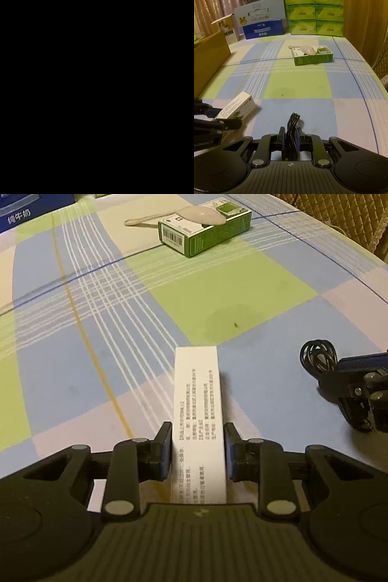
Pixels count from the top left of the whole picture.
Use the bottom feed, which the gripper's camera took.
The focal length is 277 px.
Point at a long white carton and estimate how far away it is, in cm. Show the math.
Pixel: (198, 399)
Opposite edges: (172, 425), (222, 424)
Apparent size = sqrt((222 - 172)^2 + (425 - 424)^2) = 50 px
Real size: about 2.5 cm
Depth = focal length * real size / apparent size = 277 * 2.5 / 50 = 13.8 cm
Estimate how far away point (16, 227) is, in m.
0.386
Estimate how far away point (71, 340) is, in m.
0.227
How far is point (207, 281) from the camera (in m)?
0.274
